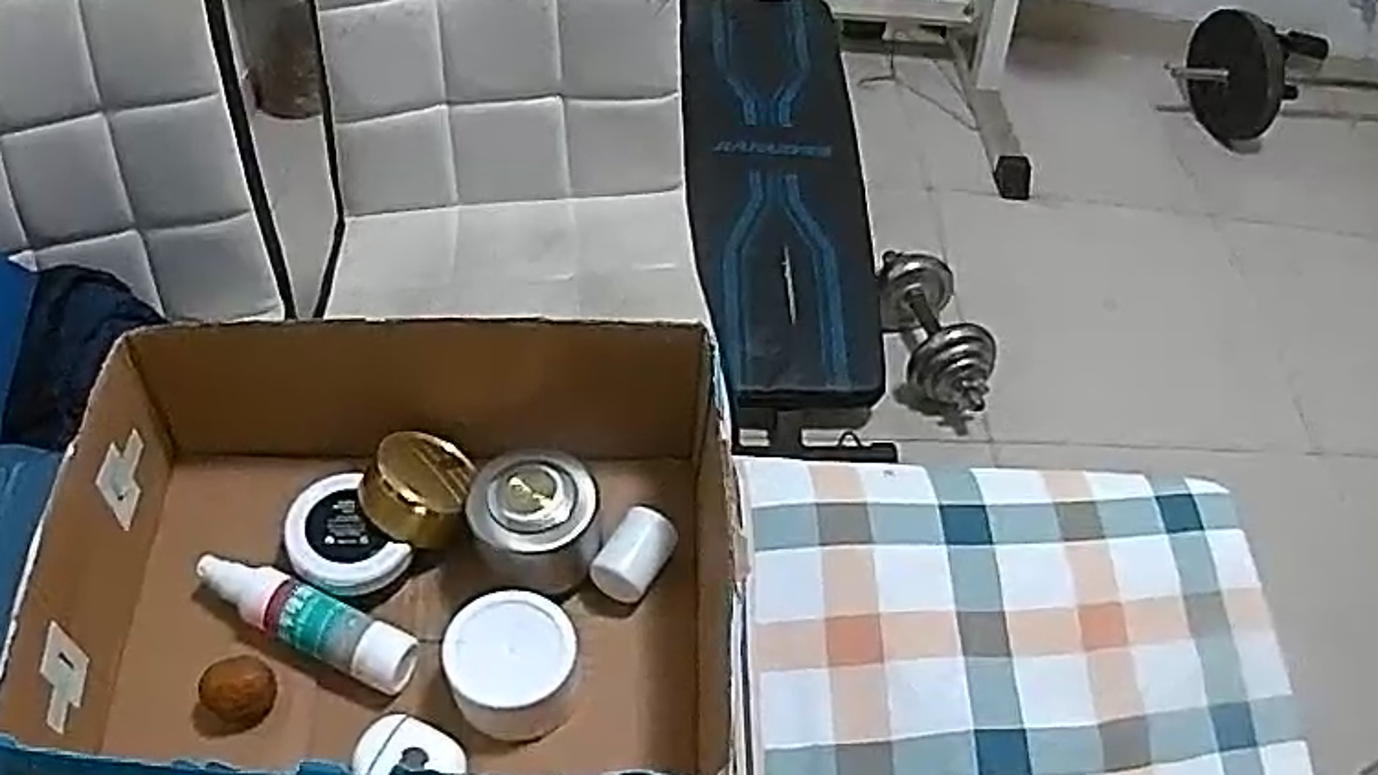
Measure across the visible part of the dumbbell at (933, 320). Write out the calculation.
True size ≈ 26.9 cm
Endpoints: (908, 252), (970, 415)
Size in the image = √((970 - 908)² + (415 - 252)²) = 174 px
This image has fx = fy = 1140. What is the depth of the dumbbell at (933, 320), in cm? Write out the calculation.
Distance from the camera = focal length × true size / size in the image = 1140 × 26.9 / 174 = 176.2 cm
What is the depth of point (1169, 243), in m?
1.969
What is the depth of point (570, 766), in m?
0.564
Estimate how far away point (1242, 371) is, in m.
1.773
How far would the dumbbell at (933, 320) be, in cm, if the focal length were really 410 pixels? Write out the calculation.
Distance from the camera = focal length × true size / size in the image = 410 × 26.9 / 174 = 63.4 cm
